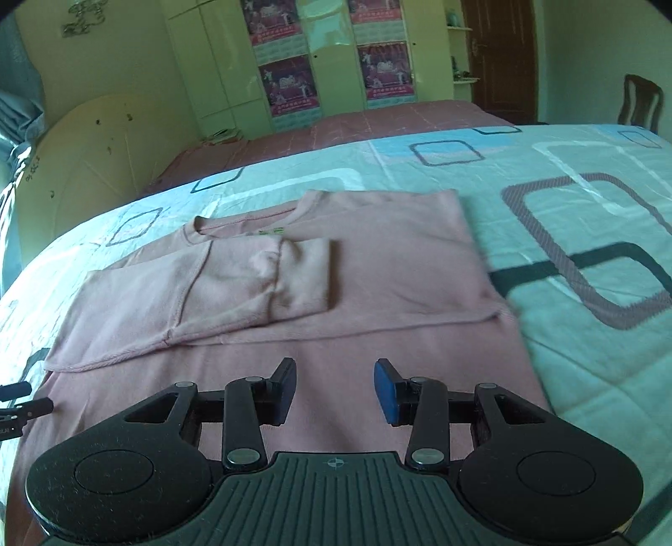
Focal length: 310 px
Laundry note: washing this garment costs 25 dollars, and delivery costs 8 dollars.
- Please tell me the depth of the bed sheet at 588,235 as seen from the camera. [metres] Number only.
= 0.264
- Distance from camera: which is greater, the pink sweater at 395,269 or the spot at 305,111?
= spot at 305,111
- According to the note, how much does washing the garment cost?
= 25 dollars
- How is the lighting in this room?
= Dim and soft
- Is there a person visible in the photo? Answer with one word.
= No
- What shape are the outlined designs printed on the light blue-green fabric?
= They are squares and rectangles with rounded corners.
